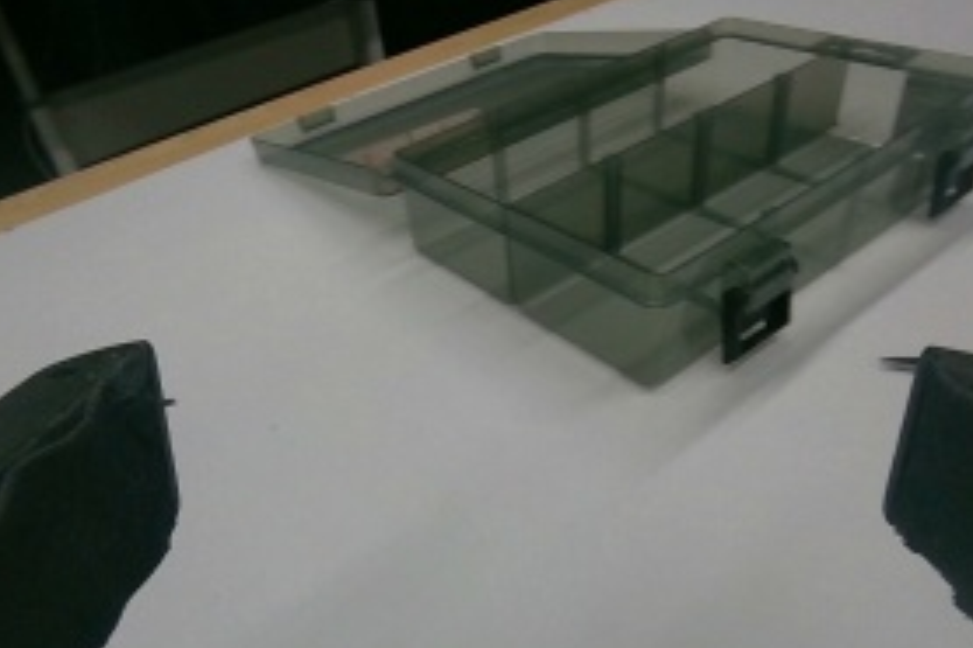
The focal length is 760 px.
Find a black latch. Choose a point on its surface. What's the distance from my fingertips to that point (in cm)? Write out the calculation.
Where the fingertips would meet: pixel (509, 373), depth ≈ 10.8 cm
Black latch: pixel (757, 302), depth ≈ 22.0 cm
Forward = object depth − fingertip depth = 22.0 − 10.8 = 11.2 cm
Right of the fingertips ≈ 7.7 cm
Down from the fingertips ≈ -2.6 cm
Distance = √(forward² + right² + down²) = √(11.2² + 7.7² + (-2.6)²) = 13.8 cm
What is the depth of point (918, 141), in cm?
25.6
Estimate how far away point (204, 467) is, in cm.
22.6
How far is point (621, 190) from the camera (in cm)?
27.1
